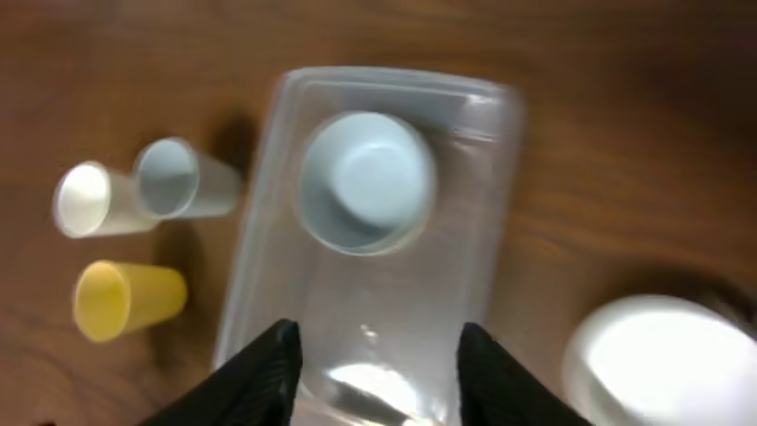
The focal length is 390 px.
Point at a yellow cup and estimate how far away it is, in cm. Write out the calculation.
Position in the image: (130, 296)
Opposite edges: (130, 264), (130, 330)
Size in the image = 330 - 264 = 66 px
Physical size ≈ 6.4 cm
Distance = focal length × physical size / size in the image = 390 × 6.4 / 66 = 37.8 cm
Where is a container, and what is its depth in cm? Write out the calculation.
Position in the image: (382, 308)
Opposite edges: (243, 223), (493, 274)
Size in the image = √((493 - 243)² + (274 - 223)²) = 255 px
Physical size ≈ 21.8 cm
Distance = focal length × physical size / size in the image = 390 × 21.8 / 255 = 33.3 cm
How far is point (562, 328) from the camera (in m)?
0.316
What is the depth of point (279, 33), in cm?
43.7
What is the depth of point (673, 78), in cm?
30.7
